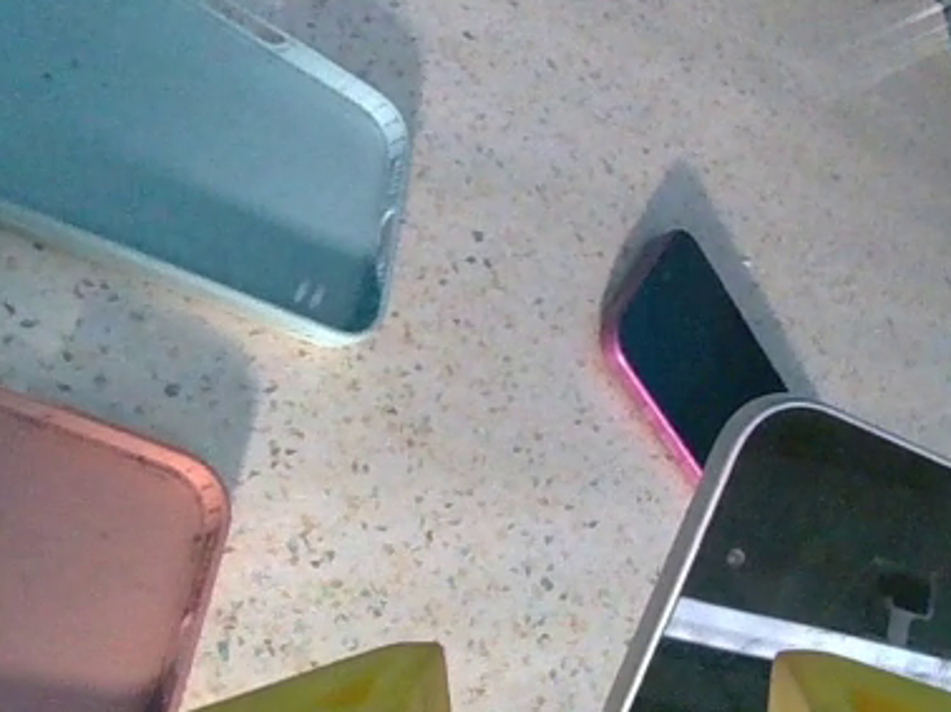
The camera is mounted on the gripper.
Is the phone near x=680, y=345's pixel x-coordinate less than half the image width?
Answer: No
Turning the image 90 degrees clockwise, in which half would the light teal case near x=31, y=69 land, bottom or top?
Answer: Top
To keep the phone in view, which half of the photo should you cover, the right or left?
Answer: Left
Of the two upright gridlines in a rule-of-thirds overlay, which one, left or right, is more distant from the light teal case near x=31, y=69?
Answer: Right
